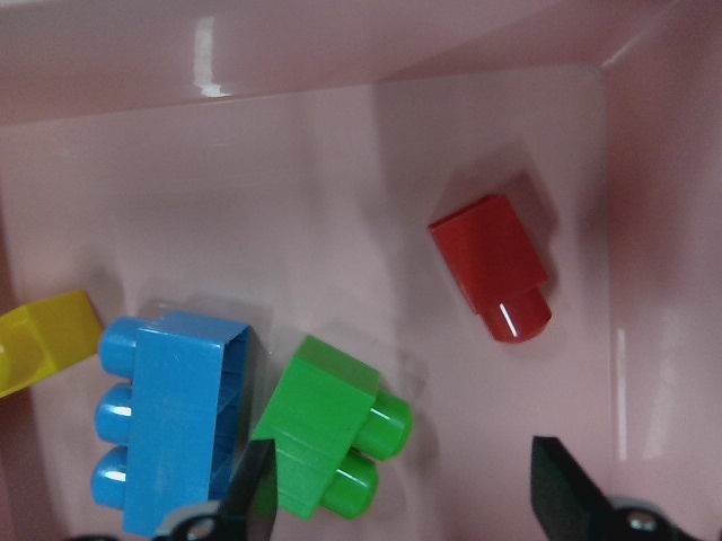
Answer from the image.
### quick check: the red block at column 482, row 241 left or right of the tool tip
right

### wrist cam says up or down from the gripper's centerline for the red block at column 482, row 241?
up

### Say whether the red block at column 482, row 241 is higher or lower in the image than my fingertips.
higher

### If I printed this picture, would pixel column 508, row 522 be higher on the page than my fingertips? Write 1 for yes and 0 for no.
0

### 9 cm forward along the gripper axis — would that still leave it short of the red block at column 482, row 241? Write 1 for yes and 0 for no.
0

